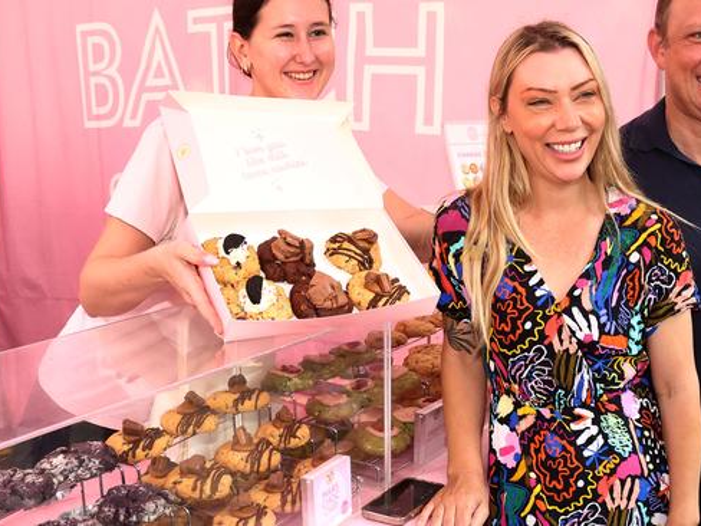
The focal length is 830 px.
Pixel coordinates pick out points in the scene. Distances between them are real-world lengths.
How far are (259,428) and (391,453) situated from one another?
33 centimetres

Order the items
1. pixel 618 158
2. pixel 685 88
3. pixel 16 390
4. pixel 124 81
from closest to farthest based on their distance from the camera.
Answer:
pixel 16 390 < pixel 618 158 < pixel 685 88 < pixel 124 81

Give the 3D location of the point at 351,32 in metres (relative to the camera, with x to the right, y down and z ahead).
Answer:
(0.00, -0.97, 3.47)

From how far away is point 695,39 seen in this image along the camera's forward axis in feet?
6.47

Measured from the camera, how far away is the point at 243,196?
1537 millimetres

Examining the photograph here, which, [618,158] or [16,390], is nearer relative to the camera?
[16,390]

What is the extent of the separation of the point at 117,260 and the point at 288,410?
1.47 feet

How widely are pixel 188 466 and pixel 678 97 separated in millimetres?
1453

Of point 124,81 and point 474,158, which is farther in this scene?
point 124,81

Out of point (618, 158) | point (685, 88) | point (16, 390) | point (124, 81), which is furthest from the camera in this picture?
point (124, 81)

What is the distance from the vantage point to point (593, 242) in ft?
5.10

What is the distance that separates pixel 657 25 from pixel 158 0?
261cm

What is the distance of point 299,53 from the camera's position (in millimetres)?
1903

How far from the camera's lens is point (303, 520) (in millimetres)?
1455

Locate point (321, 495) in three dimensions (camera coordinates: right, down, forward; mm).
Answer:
(-52, 408, 1457)

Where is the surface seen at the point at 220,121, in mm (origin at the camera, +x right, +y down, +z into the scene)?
(-247, -269, 1585)

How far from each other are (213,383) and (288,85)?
0.78 metres

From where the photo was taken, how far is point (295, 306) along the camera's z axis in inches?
56.2

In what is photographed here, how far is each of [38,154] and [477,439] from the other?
364 centimetres

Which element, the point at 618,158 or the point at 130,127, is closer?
the point at 618,158

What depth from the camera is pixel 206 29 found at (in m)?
3.86

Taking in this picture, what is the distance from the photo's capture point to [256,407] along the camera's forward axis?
1550 mm

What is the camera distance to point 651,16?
2868mm
